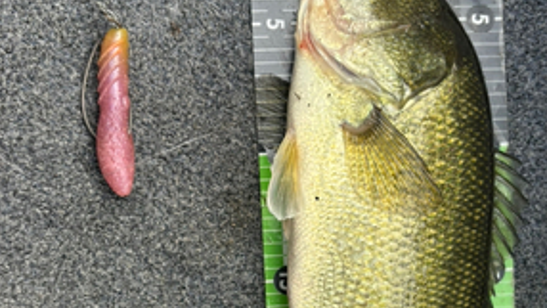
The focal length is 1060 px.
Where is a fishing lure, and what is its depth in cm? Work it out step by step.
Location: (115, 111)
Endpoints: (113, 27), (117, 194)
Span in the image = sqrt((117 - 113)^2 + (194 - 27)^2) = 167 px
Real span ≈ 7.0 cm
Depth = focal length * real span / span in the image = 1060 * 7.0 / 167 = 44.4 cm
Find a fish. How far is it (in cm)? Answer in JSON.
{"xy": [383, 264], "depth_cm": 40.6}
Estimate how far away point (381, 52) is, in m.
0.400
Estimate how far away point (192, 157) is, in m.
0.466
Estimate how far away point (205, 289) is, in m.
0.469
